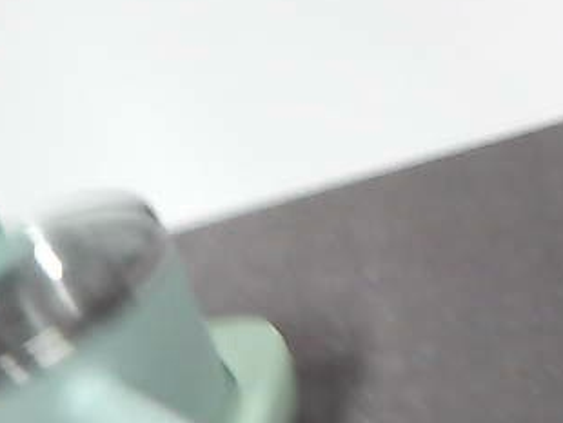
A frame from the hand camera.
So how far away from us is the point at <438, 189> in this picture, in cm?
67.8 cm

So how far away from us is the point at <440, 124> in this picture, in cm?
72.7 cm

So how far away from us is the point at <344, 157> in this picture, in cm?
75.5 cm

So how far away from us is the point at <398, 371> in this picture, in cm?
46.2 cm

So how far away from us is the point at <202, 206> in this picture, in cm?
80.0 cm

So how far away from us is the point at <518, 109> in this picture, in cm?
71.1 cm

